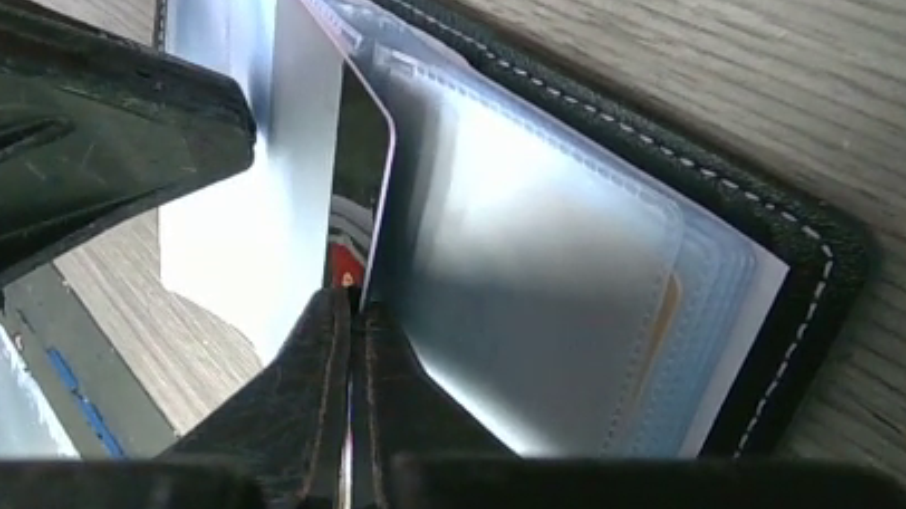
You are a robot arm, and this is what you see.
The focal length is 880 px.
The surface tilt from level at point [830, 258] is 21 degrees.
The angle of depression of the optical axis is 38 degrees.
